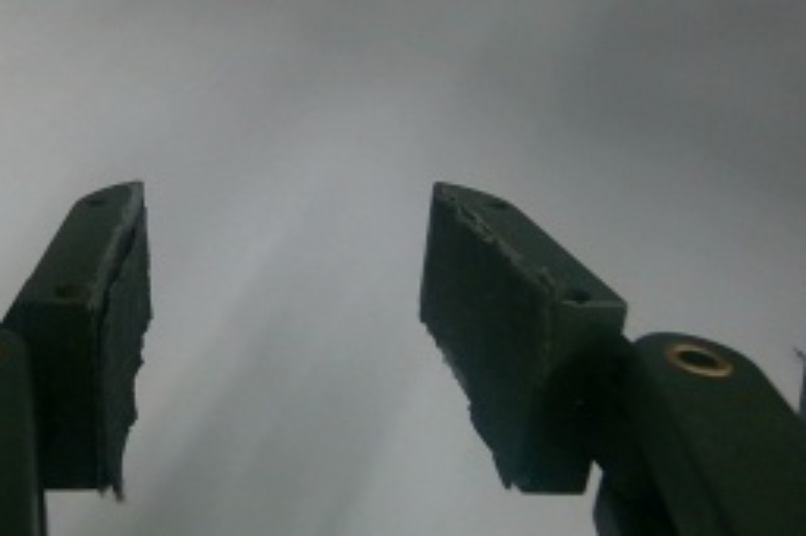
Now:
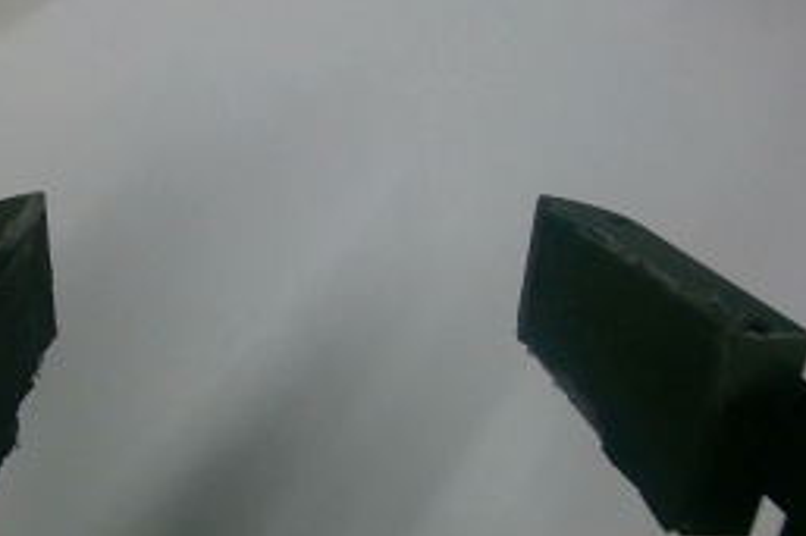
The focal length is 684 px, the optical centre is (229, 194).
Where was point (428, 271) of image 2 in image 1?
[290, 307]
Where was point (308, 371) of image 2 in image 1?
[174, 430]
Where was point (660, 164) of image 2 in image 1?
[511, 167]
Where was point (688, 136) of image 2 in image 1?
[537, 135]
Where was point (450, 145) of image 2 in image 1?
[306, 173]
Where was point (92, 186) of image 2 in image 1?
out of view
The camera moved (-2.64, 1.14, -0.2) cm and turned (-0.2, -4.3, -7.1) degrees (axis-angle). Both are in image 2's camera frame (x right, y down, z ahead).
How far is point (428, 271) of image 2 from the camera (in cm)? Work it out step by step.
Same point in image 1: (290, 307)
Lens distortion: small
With the camera's turn undone = (290, 307) rotated by (0.2, 4.3, 7.1) degrees = (328, 315)
Parallax in x = 328 − 428 = -100 px
Pixels from centre = 328 − 229 = 99 px
Depth = (focal length × move right − pixels from centre × move ahead) ÷ parallax = (684 × (-2.64) − 99 × (-0.2)) ÷ (-100) = (-1805.76 − (-19.8)) ÷ (-100) = -1785.96 ÷ (-100) = 17.9 cm
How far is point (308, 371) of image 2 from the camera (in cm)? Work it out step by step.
Same point in image 1: (174, 430)
Lens distortion: small
With the camera's turn undone = (174, 430) rotated by (0.2, 4.3, 7.1) degrees = (197, 421)
Parallax in x = 197 − 308 = -111 px
Pixels from centre = 197 − 229 = -32 px
Depth = (focal length × move right − pixels from centre × move ahead) ÷ parallax = (684 × (-2.64) − (-32) × (-0.2)) ÷ (-111) = (-1805.76 − 6.4) ÷ (-111) = -1812.16 ÷ (-111) = 16.3 cm
